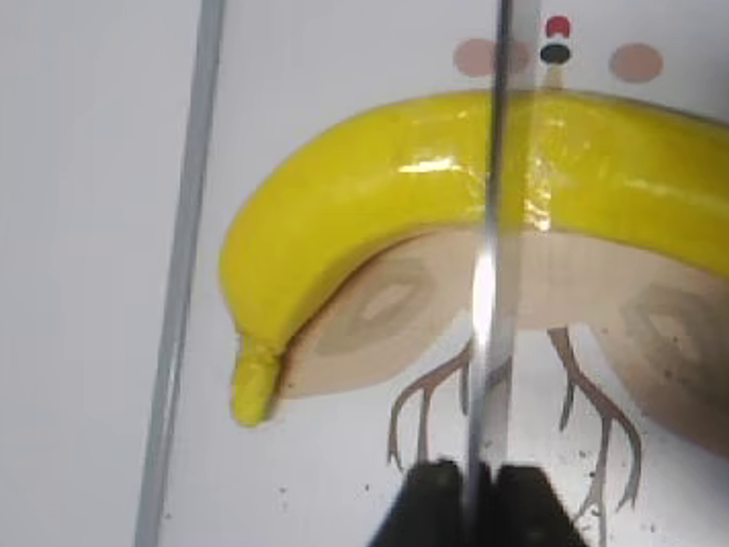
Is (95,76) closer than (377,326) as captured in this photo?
No

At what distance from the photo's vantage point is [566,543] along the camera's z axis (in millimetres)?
95

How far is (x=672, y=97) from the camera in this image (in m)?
0.247

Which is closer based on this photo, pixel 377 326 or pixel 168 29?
pixel 377 326

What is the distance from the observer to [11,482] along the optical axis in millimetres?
330

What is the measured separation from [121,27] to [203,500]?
14.3 centimetres

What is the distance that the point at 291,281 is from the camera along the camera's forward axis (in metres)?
0.250

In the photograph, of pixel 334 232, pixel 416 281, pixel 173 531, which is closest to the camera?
pixel 334 232

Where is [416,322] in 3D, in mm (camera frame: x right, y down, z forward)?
(14, 13, 273)

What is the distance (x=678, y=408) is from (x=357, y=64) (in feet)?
0.416

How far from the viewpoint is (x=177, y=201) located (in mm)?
305

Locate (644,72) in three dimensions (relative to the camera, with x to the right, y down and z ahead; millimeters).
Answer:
(71, -51, 249)

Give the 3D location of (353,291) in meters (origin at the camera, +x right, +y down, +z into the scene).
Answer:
(-0.003, 0.005, 0.280)

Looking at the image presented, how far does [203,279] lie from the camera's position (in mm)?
300

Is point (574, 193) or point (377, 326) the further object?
point (377, 326)

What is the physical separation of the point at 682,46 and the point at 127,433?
195 mm

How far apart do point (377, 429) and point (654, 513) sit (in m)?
0.077

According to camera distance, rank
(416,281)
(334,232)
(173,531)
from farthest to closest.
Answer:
(173,531) → (416,281) → (334,232)

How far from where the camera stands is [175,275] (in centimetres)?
30.4

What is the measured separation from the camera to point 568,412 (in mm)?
257

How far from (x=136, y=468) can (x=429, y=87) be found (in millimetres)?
144

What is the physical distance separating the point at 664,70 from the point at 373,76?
7.9cm

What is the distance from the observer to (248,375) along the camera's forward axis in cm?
26.8
